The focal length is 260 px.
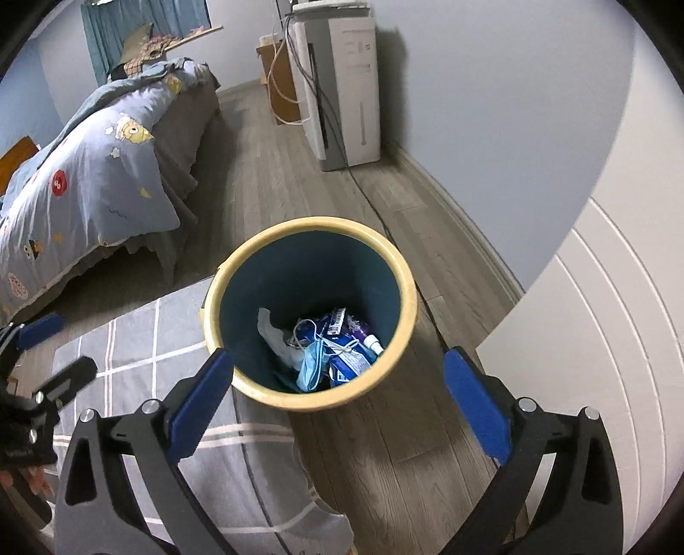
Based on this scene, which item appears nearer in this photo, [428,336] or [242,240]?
[428,336]

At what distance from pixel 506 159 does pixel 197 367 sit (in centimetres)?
63.3

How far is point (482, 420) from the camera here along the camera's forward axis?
2.74 inches

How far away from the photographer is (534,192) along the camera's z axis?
1.196ft

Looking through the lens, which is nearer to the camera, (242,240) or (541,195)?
(541,195)

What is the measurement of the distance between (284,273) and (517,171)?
1.555 feet

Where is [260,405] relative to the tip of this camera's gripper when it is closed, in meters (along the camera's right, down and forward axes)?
(-0.097, 0.118, 0.157)

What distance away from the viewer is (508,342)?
0.36 meters

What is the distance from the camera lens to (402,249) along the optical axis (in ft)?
2.20

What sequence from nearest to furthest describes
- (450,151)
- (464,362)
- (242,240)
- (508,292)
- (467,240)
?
(464,362), (508,292), (450,151), (467,240), (242,240)

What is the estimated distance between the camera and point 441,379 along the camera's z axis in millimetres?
470

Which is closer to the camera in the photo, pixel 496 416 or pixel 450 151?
pixel 496 416

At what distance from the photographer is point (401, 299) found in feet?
0.96

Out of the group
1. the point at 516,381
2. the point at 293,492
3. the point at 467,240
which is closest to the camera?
the point at 293,492

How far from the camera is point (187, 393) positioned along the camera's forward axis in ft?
0.24

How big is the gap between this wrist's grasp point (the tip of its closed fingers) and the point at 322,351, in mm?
282

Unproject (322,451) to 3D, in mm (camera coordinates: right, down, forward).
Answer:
(-31, 320, 412)

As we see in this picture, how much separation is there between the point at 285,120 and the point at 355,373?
54.88 inches

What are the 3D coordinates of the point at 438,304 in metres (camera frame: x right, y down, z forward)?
(0.227, 0.056, 0.566)

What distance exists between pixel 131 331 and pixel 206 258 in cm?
42.2

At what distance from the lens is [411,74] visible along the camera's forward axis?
56.7 centimetres

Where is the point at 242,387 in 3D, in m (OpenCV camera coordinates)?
(-0.099, 0.110, 0.241)

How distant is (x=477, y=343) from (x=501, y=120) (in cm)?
46.5

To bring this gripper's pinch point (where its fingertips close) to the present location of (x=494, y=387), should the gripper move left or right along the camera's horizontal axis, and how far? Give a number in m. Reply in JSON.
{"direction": "right", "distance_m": 0.053}

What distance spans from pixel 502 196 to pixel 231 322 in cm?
56.0

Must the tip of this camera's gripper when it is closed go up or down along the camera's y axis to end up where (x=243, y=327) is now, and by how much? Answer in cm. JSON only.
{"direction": "down", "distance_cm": 3.5}

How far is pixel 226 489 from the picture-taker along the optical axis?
199 millimetres
